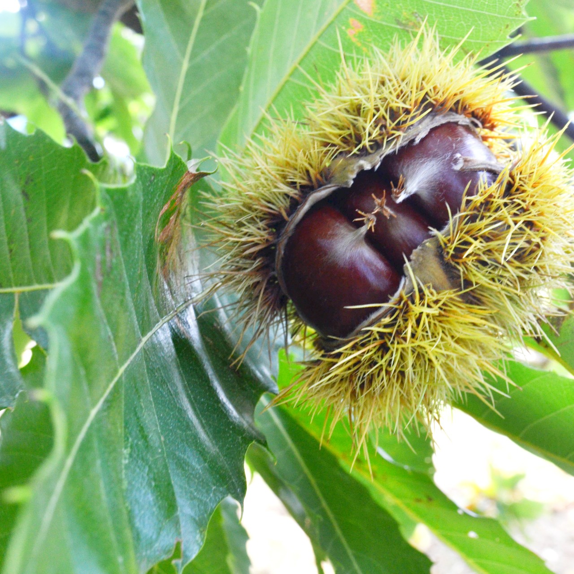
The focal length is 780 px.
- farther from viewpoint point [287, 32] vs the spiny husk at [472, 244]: point [287, 32]
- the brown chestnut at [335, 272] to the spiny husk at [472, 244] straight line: 3 centimeters
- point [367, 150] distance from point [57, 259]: 7 centimeters
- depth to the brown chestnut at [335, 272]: 15 centimeters
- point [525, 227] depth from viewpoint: 16 centimeters
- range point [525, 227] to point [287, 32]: 8 centimeters
